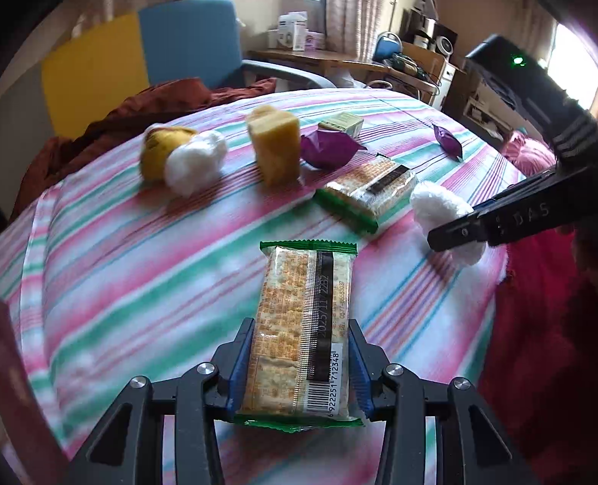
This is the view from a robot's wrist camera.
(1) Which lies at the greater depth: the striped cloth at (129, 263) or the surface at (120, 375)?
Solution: the striped cloth at (129, 263)
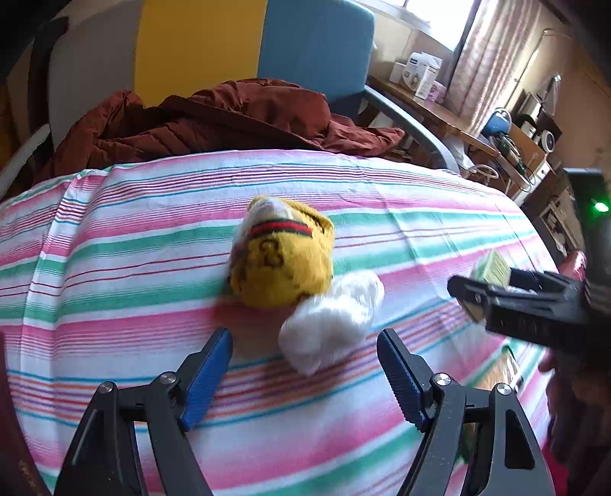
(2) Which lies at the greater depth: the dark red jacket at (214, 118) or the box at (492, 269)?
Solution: the dark red jacket
